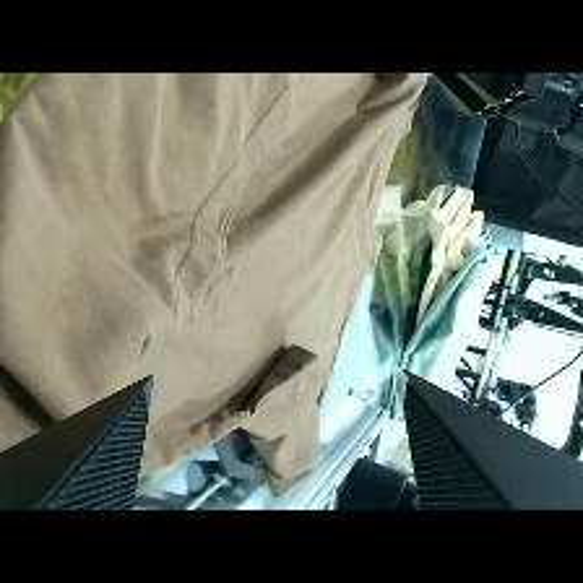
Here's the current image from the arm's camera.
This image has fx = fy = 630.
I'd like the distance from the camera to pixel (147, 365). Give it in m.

about 0.390m

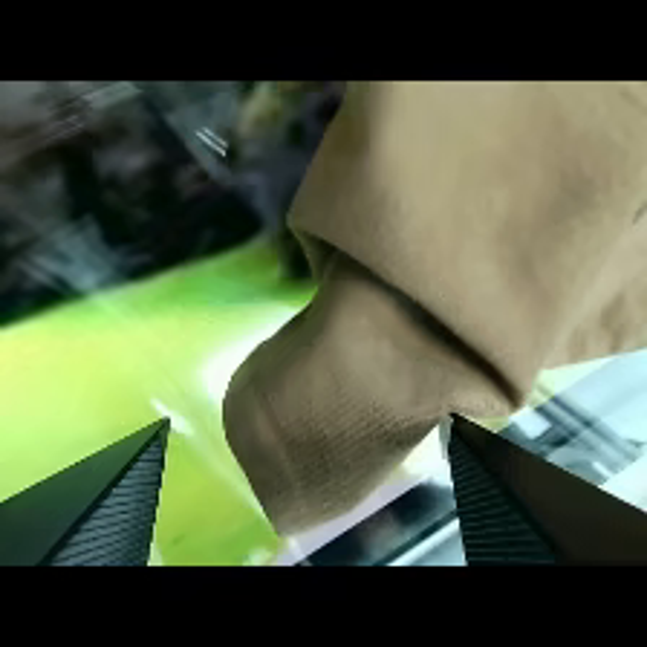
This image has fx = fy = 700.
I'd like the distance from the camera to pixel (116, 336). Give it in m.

about 0.218m

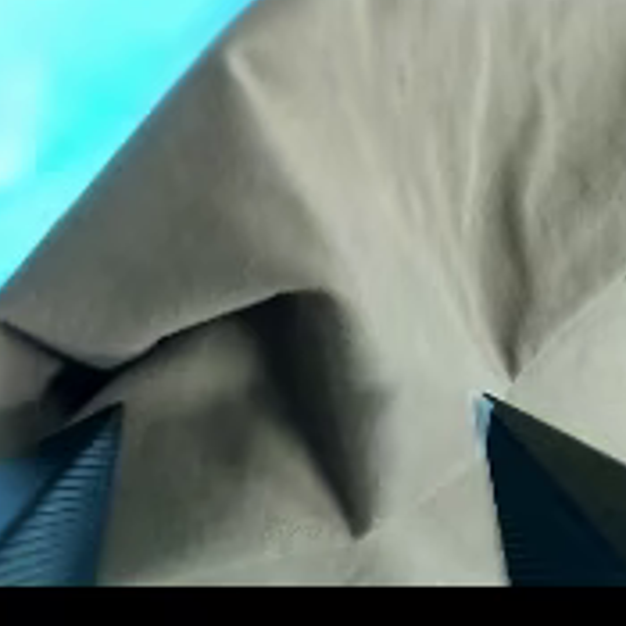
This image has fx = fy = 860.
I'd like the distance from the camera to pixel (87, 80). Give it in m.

about 0.192m

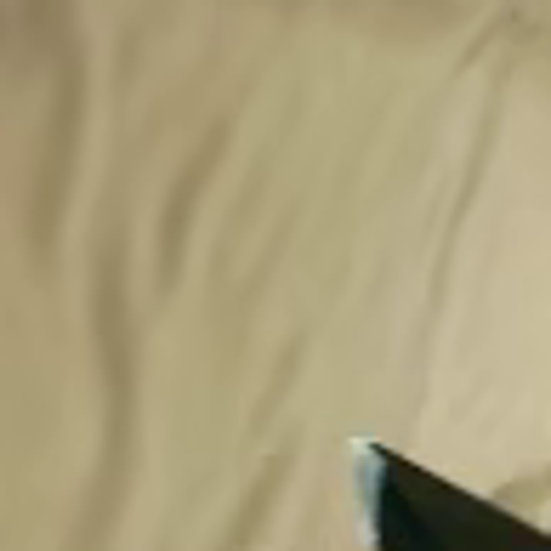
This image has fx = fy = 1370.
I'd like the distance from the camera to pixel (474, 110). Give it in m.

about 0.566m

